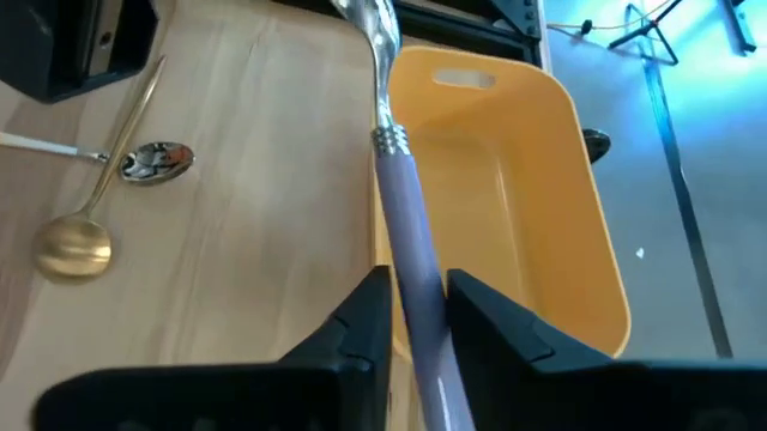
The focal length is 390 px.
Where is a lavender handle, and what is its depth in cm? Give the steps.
Pixel: (440, 384)
Opposite edges: (399, 284), (440, 275)
Size in the image = √((440 − 399)² + (284 − 275)²) = 42 px
Actual size ≈ 1.1 cm
Depth = focal length × actual size ÷ size in the image = 390 × 1.1 ÷ 42 = 10.2 cm
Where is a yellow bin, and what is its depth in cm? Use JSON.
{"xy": [496, 139], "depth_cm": 31.9}
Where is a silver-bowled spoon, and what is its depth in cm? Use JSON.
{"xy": [161, 161], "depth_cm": 25.1}
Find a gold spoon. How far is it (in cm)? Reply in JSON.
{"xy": [73, 243], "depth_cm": 23.0}
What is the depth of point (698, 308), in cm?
143.0
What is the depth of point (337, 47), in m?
0.340
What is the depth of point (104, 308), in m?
0.224
